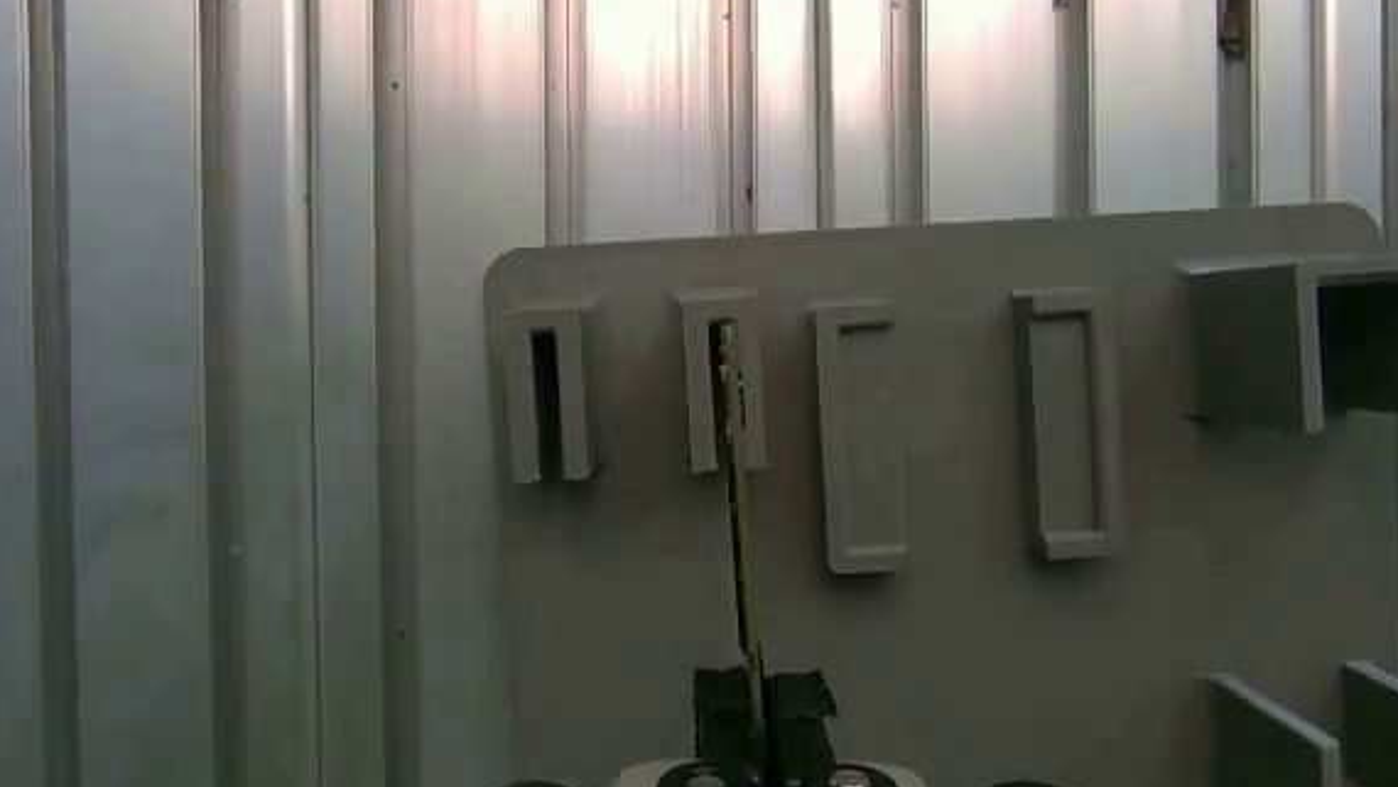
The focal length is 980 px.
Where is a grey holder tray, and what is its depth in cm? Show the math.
Position in the image: (1073, 467)
Endpoints: (506, 555), (1396, 555)
Size in pixels = 1396 - 506 = 890 px
Physical size ≈ 20.6 cm
Depth = focal length * physical size / size in pixels = 980 * 20.6 / 890 = 22.7 cm
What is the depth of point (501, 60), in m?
0.226
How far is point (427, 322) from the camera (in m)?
0.225
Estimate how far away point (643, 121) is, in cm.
22.6
